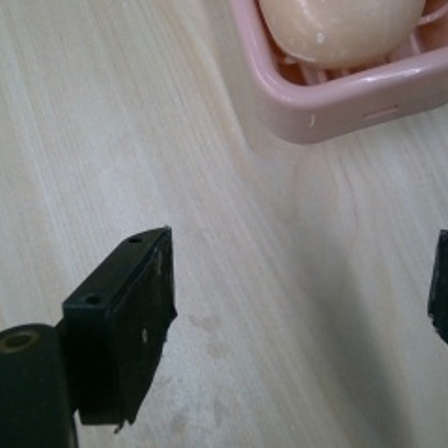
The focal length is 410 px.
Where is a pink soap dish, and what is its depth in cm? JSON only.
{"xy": [320, 105], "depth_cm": 13.2}
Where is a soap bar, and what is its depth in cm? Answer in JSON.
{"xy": [333, 32], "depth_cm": 12.7}
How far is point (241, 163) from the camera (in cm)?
16.5
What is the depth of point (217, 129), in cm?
16.8
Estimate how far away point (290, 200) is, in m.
0.16
